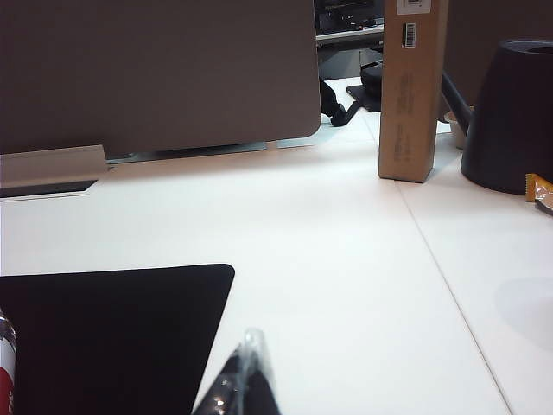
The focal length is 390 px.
Q1. How far sideways must you move the gripper to be aligned with the bottle @ (5,362) (m)? Round it. Just the number. Positive means left.
A1. 0.20

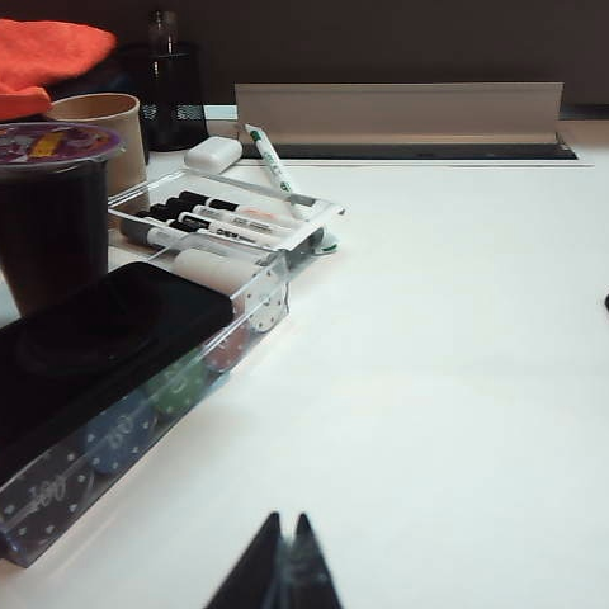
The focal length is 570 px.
Q2. How far sideways must you move the gripper to be aligned with the dark lidded cup (m)? Round it. Just the number. Use signs: + is left.
A2. 0.15

